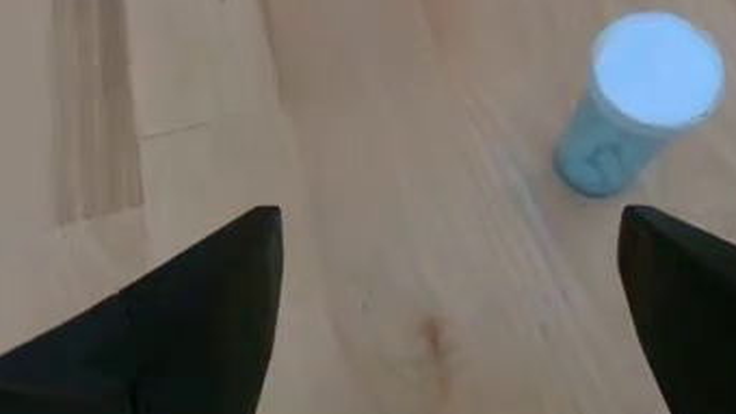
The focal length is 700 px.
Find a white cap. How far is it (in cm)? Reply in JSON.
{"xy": [654, 61], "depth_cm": 14.4}
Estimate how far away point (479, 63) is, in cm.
21.3
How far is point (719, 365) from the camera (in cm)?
8.0
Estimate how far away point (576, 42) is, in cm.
21.4
